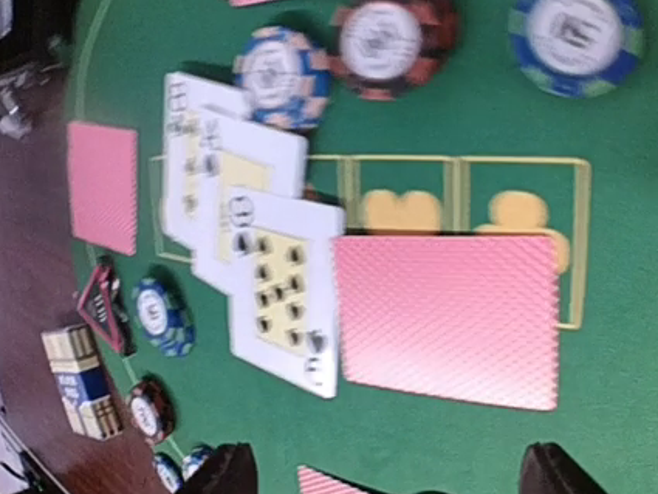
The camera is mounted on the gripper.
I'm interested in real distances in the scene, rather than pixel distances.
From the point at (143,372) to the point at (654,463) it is 30.0 centimeters.
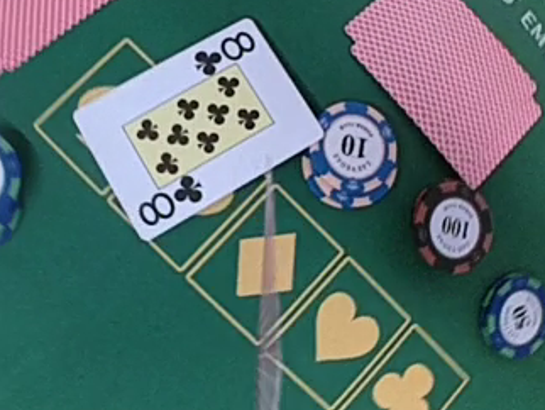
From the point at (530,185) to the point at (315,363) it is 14.3 centimeters.
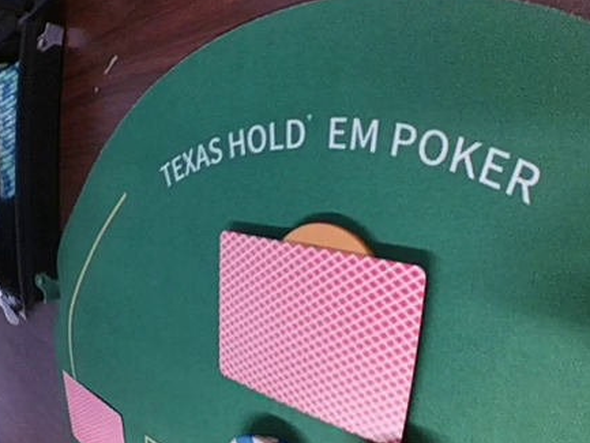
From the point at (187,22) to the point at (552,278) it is 18.6 centimeters.
